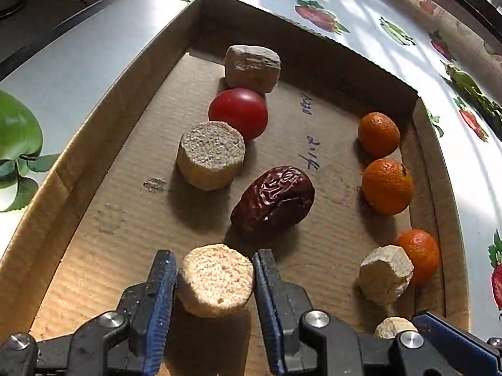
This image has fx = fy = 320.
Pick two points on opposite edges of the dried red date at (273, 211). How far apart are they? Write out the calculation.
Physical span ≈ 2.7 cm
Endpoints: (251, 183), (287, 229)
Apparent span = √((287 − 251)² + (229 − 183)²) = 58 px
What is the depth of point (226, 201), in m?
0.157
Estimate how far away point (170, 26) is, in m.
0.178
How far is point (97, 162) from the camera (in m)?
0.137
